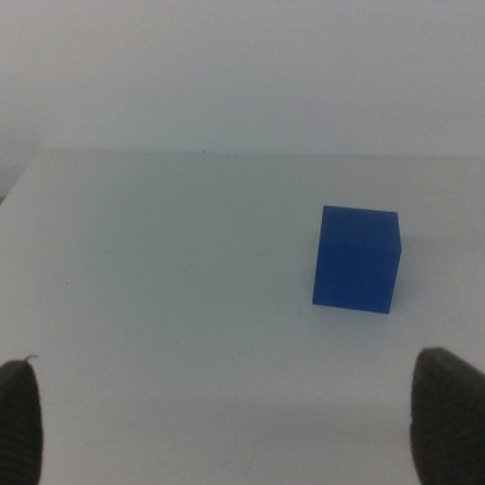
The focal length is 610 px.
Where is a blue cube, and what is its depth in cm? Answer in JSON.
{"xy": [357, 256], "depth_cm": 38.2}
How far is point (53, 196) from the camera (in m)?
0.550
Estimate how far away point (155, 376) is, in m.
0.355
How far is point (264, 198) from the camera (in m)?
0.541
